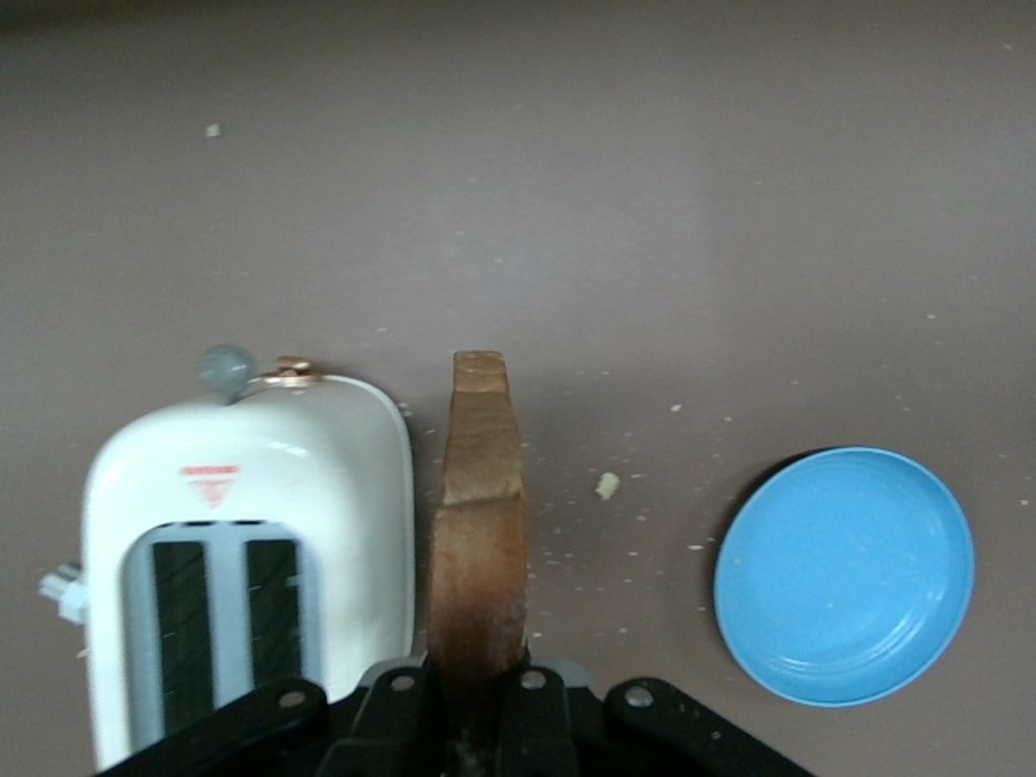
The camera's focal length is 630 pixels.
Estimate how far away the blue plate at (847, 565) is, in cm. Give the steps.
Actual size: about 19.8 cm
Edge pixels: (749, 672), (940, 481)
Size in the image = sqrt((940 - 749)^2 + (672 - 481)^2) = 270 px
Distance from the camera = focal length * actual size / size in the image = 630 * 19.8 / 270 = 46.2 cm
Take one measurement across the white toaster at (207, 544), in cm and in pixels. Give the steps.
Actual size: about 26.3 cm
Edge pixels: (44, 592), (412, 484)
Size in the image = sqrt((412 - 44)^2 + (592 - 484)^2) = 384 px
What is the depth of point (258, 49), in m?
0.41
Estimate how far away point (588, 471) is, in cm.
45.6
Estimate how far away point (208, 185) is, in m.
0.41
